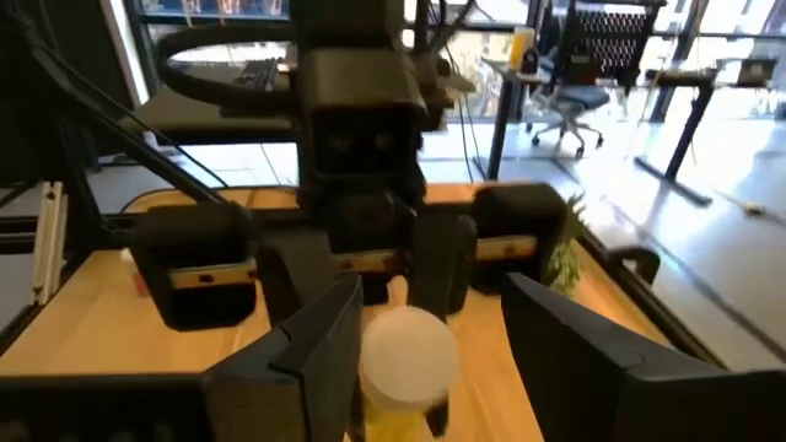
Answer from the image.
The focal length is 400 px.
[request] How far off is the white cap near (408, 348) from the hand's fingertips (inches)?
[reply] Approximately 0.8 in.
